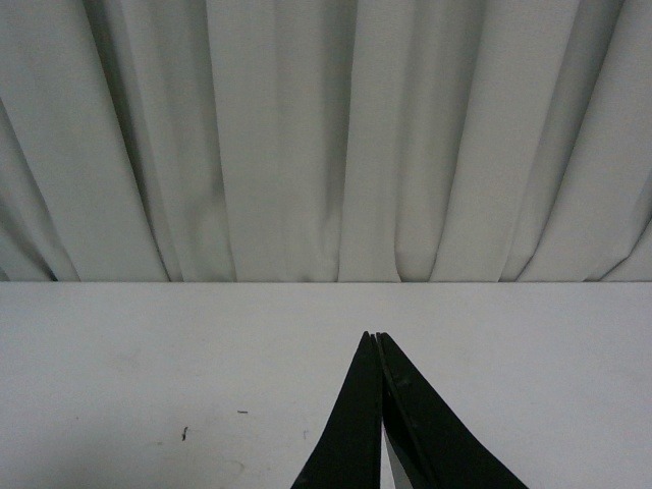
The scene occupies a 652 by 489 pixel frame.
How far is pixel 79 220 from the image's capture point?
0.512m

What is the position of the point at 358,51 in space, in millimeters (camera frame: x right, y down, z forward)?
(30, -188, 383)

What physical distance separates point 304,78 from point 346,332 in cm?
29.2

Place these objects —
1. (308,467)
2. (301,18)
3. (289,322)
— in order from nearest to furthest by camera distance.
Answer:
(308,467)
(301,18)
(289,322)

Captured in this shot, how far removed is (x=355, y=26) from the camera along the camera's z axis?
0.391 meters

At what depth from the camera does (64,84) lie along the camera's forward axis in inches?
16.07

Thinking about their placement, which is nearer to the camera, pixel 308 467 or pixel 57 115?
pixel 308 467

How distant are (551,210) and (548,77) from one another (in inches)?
6.90

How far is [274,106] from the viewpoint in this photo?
1.361ft

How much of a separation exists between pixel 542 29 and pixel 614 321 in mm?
369

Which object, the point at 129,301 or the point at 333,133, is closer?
the point at 333,133

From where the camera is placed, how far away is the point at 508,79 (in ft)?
1.311

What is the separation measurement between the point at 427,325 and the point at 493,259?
0.133m

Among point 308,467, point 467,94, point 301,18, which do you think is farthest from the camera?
point 467,94

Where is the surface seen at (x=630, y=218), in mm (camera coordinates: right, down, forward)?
(380, -39, 502)

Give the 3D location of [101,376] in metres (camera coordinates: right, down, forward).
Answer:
(-0.246, 0.139, 0.440)

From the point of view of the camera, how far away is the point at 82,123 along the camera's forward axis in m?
0.434

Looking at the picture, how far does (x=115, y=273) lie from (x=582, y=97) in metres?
0.623

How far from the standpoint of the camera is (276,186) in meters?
0.473

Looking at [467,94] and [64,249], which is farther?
[64,249]

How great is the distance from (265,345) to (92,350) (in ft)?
0.666

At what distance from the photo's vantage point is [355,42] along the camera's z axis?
38.1 cm

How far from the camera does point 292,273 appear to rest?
22.47 inches
